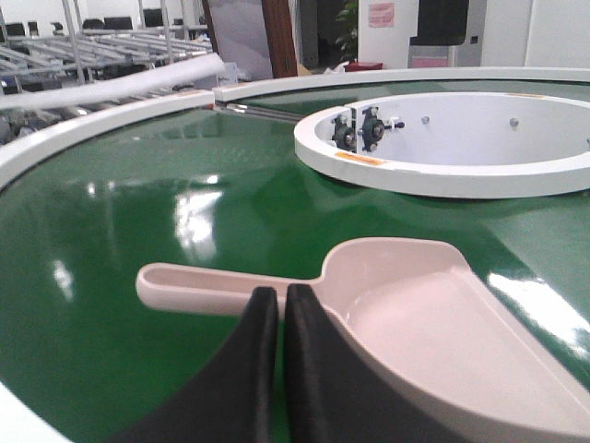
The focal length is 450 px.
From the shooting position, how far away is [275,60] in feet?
6.533

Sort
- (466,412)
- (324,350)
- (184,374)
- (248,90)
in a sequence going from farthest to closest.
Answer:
(248,90) > (184,374) > (466,412) > (324,350)

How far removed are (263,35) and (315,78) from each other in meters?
0.491

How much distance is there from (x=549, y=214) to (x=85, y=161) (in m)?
0.775

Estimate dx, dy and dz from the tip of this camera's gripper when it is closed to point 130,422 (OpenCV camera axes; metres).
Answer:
(-0.101, 0.117, 0.186)

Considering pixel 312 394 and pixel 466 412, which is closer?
pixel 312 394

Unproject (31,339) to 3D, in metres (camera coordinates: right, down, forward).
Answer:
(-0.214, 0.117, 0.393)

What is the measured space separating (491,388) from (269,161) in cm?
56.3

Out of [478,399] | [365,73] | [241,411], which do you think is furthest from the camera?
[365,73]

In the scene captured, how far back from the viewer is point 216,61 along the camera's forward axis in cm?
183.5

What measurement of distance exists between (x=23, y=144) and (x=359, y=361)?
3.158 feet

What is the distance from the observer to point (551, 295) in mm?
399

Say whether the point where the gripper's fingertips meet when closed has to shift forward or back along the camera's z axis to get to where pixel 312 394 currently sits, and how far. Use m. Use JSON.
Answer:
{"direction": "back", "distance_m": 0.049}

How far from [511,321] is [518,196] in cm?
27.4

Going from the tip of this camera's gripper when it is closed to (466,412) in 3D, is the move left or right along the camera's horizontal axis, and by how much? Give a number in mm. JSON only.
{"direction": "right", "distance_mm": 93}

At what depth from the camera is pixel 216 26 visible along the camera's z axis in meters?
2.211

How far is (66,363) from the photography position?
36.3 cm

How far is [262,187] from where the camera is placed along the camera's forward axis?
69.3 centimetres

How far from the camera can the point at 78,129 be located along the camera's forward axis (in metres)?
1.008

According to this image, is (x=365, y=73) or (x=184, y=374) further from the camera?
(x=365, y=73)

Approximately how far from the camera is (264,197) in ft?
2.170

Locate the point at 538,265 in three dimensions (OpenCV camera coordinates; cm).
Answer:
(24.9, 6.2, 44.6)

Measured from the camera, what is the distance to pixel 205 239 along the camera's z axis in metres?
0.546

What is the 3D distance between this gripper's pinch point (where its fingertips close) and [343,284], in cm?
27.0

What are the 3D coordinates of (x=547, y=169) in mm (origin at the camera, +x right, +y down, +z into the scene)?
(341, -41, 592)

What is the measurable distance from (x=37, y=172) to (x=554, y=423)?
2.778 feet

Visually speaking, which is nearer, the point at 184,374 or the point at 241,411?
the point at 241,411
